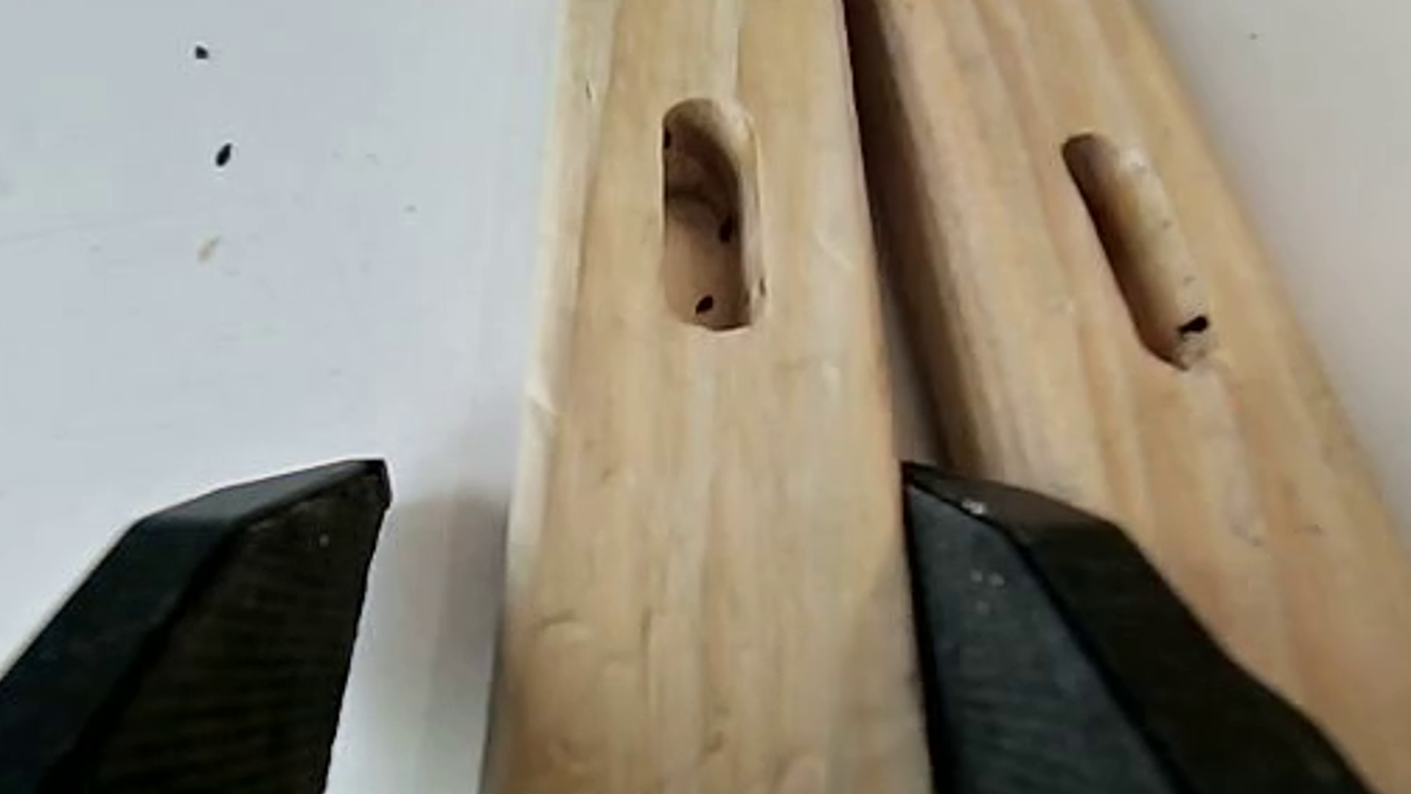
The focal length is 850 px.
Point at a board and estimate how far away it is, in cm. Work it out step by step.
Position in the image: (1120, 366)
Opposite edges: (940, 418), (1265, 259)
Span in the image = √((1265 - 940)² + (418 - 259)²) = 362 px
Real span ≈ 4.1 cm
Depth = focal length × real span / span in the image = 850 × 4.1 / 362 = 9.6 cm
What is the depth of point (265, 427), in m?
0.101
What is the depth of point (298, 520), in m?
0.077
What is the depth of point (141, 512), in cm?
9.5
